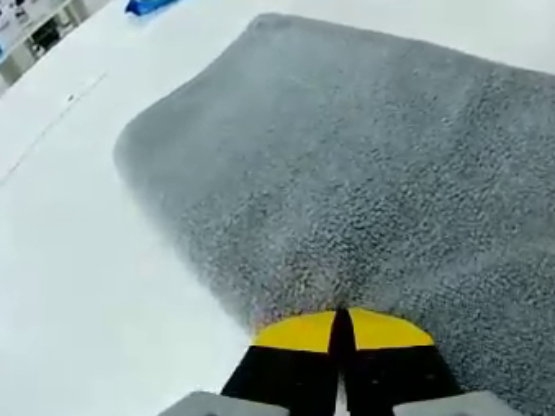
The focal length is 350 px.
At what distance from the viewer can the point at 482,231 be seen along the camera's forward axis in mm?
115

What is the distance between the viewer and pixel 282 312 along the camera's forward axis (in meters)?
0.129

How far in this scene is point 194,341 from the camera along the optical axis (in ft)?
0.478

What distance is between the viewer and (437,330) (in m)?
0.105

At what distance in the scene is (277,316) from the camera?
129 millimetres

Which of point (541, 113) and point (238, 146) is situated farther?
point (238, 146)

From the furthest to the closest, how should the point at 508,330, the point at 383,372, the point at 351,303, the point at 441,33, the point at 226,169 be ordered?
1. the point at 441,33
2. the point at 226,169
3. the point at 351,303
4. the point at 508,330
5. the point at 383,372

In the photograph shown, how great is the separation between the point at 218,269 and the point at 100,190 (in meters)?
0.142

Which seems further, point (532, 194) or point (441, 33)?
point (441, 33)

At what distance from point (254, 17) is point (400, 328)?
1.092 ft

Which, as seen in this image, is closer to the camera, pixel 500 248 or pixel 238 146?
pixel 500 248

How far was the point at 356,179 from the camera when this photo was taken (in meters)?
0.148

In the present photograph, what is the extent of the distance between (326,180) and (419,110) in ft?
0.194

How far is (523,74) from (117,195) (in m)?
0.266

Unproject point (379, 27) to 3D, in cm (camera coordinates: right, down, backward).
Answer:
(7.5, -14.1, -23.5)

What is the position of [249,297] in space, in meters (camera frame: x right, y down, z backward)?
(-0.012, 0.036, -0.138)

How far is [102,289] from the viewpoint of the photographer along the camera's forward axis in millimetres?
183

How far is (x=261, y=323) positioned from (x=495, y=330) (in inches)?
3.38

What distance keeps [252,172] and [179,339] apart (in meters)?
0.089

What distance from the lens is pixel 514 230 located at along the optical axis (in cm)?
10.9

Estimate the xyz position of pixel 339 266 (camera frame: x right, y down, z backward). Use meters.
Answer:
(0.023, 0.023, -0.130)

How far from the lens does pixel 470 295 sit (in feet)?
0.345

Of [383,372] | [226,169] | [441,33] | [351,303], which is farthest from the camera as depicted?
[441,33]
